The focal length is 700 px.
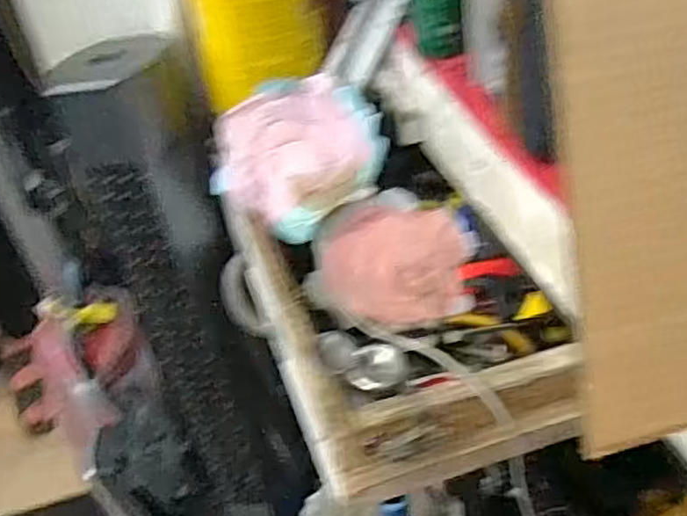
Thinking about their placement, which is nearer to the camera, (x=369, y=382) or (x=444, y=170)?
(x=369, y=382)

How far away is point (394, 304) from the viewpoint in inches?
24.24

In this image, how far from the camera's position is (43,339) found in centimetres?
93.3

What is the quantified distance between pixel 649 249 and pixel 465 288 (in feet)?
1.01

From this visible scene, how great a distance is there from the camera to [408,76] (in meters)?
0.66

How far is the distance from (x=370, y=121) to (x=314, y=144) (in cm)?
5.6

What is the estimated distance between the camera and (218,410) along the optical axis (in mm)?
890

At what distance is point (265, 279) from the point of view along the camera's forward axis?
63.9 centimetres

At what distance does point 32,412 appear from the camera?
50.04 inches

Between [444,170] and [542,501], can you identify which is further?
[542,501]

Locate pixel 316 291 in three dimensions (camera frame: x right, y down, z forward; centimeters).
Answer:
(-2.4, 3.0, 61.7)

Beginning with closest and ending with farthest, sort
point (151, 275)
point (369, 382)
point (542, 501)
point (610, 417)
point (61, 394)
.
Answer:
1. point (610, 417)
2. point (369, 382)
3. point (151, 275)
4. point (542, 501)
5. point (61, 394)

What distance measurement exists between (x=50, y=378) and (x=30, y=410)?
15.26 inches

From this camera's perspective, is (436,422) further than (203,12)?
No

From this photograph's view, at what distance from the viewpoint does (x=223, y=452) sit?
89.8 cm

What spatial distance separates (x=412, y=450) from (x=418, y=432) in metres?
0.01

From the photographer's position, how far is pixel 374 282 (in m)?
0.62

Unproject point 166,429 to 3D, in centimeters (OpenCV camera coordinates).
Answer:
(-21.7, 21.1, 85.1)

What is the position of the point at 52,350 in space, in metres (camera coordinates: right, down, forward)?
(-0.386, 0.123, 0.921)

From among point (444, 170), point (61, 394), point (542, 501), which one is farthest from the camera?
point (61, 394)

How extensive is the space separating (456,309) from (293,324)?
0.14 metres

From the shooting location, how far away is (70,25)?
0.68 metres

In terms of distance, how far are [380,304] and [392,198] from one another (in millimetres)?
108
